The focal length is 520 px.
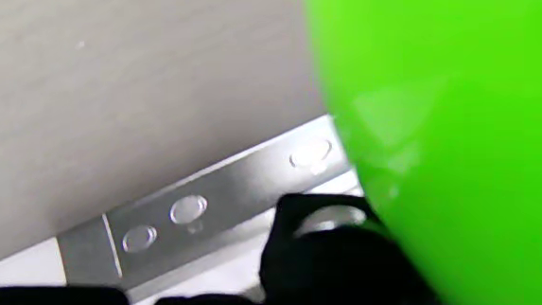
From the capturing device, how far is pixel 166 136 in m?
0.306

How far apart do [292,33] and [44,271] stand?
26.2cm

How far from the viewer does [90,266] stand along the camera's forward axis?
37.2 centimetres

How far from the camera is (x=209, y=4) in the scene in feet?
0.687

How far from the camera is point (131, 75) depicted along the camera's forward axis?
232mm

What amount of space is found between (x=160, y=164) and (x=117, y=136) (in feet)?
0.205

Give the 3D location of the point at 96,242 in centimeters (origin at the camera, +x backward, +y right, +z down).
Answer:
(-37.8, -13.0, 6.8)

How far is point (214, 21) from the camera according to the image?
22.0 centimetres

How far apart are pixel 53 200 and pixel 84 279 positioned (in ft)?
0.246

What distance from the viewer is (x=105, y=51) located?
208 mm

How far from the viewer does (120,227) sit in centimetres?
38.0

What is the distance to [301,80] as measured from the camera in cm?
31.1

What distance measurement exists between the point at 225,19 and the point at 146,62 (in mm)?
39

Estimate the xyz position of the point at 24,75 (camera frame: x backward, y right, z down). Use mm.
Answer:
(-200, -95, -29)

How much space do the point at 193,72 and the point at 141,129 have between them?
0.052 m

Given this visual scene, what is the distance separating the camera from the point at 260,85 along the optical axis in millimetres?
295

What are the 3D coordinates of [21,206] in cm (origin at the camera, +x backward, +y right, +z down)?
(-31.1, -15.3, 3.3)
